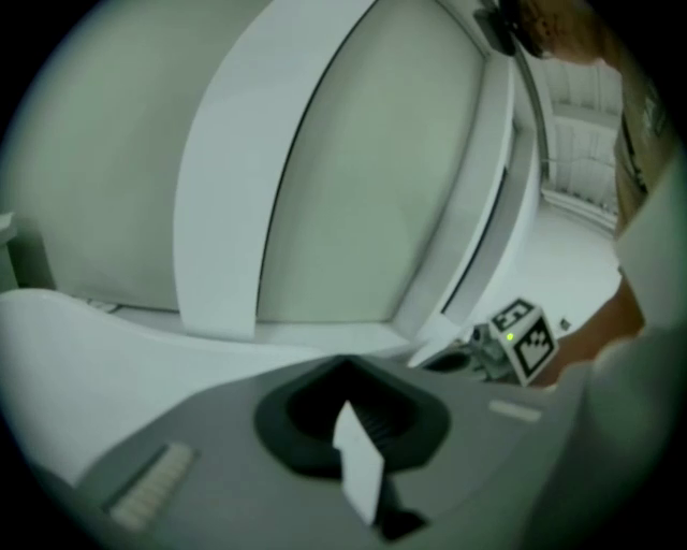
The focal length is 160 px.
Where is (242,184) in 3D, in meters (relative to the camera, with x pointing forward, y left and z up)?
(0.265, 0.204, 0.183)

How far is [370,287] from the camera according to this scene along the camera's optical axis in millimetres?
785

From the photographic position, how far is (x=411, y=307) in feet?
2.939

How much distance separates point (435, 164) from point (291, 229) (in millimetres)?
722

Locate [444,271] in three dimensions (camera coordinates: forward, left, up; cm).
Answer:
(76.4, -52.5, 2.5)

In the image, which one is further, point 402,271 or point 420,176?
point 402,271

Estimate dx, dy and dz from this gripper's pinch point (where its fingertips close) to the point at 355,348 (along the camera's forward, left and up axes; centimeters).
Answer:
(56.7, -4.3, -26.9)

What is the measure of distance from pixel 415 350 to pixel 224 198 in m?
1.151

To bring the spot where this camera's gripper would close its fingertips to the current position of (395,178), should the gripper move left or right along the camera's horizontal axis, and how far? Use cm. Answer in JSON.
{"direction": "right", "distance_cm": 19.7}

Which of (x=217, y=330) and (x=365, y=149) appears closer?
(x=217, y=330)

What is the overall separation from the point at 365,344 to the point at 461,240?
0.705 meters

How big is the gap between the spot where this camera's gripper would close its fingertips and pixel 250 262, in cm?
33.8

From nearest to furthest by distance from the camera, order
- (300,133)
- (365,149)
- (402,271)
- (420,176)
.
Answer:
(300,133)
(365,149)
(420,176)
(402,271)

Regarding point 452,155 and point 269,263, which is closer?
point 269,263

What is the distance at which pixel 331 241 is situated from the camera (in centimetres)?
58.5

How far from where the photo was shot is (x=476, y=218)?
2.120 ft

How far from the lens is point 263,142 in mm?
243

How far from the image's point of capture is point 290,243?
1.720ft

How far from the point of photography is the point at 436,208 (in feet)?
2.452

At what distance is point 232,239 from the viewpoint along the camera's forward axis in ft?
0.999

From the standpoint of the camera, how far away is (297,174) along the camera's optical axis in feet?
1.421

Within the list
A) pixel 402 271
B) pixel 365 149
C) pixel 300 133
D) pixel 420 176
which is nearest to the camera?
pixel 300 133

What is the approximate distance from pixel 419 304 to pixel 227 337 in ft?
2.953

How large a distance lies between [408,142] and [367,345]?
2.964 ft

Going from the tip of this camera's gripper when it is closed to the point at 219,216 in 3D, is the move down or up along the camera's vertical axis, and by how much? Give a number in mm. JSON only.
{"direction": "up", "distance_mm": 175}

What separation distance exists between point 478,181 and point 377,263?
2.313 ft

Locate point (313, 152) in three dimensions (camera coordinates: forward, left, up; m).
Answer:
(0.418, 0.093, 0.379)
